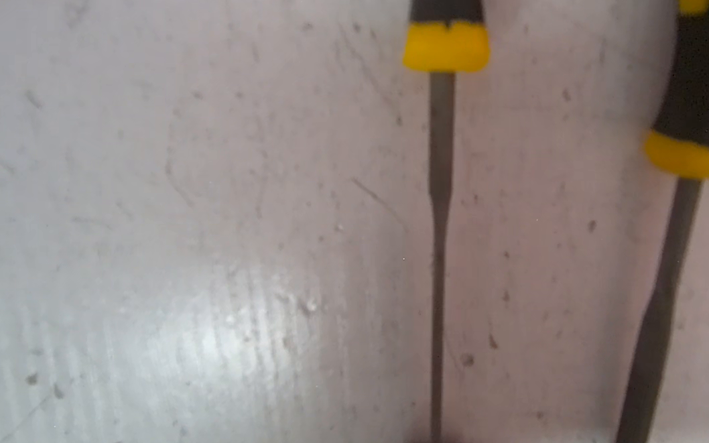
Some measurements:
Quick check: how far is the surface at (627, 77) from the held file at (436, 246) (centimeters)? roughly 4.4 centimetres
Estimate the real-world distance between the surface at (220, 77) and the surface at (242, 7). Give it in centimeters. roughly 1.1 centimetres
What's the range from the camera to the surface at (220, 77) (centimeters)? roughly 8.2 centimetres
